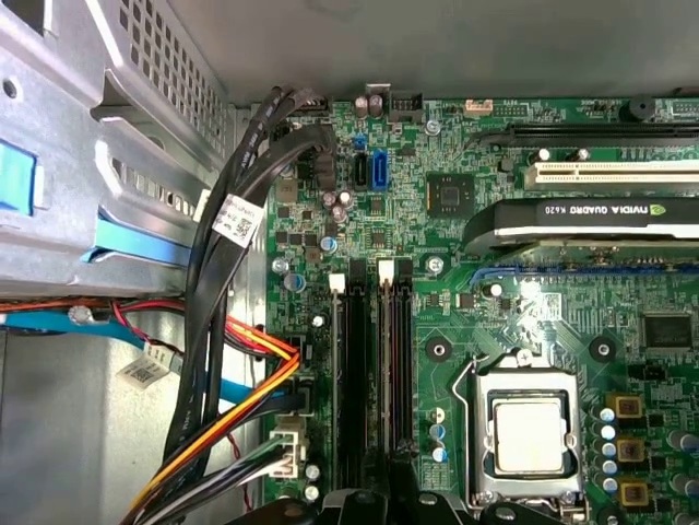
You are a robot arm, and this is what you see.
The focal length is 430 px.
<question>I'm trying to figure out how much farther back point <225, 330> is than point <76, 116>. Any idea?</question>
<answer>5.8 centimetres</answer>
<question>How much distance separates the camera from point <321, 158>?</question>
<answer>17.2 centimetres</answer>
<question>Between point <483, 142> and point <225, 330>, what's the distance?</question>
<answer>14.0 centimetres</answer>
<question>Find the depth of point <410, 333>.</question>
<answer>19.4 centimetres</answer>
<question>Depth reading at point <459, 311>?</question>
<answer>19.9 centimetres</answer>
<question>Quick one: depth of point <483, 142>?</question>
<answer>19.8 centimetres</answer>
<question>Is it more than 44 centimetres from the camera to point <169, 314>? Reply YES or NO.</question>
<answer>NO</answer>
